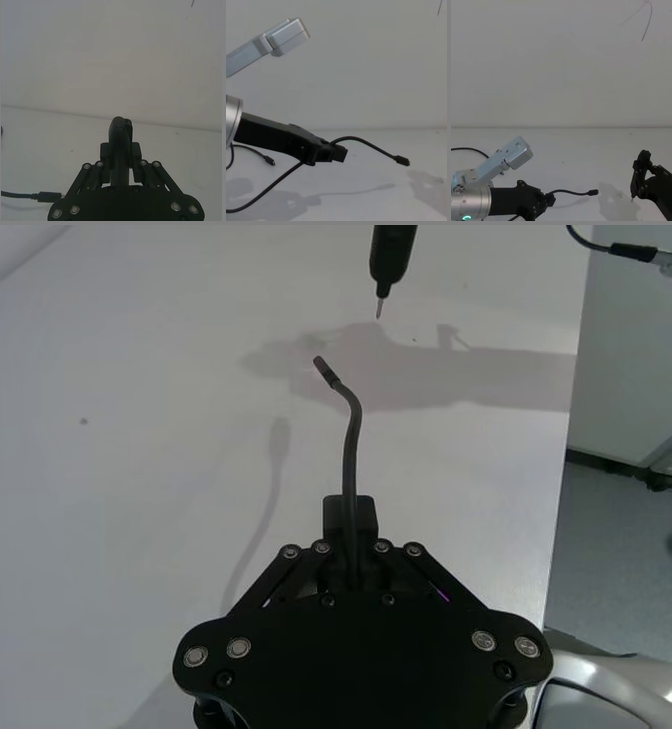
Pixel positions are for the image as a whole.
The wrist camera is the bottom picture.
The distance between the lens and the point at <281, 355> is 336 mm.
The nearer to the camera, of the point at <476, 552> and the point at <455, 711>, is the point at <455, 711>.
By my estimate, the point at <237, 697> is 84 mm from the camera.
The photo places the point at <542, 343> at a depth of 357 mm.
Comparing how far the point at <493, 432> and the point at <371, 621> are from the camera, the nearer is the point at <371, 621>.
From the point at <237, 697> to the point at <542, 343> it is 372 mm.
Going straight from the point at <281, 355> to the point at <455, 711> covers 299 mm.
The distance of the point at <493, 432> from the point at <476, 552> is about 100 mm.
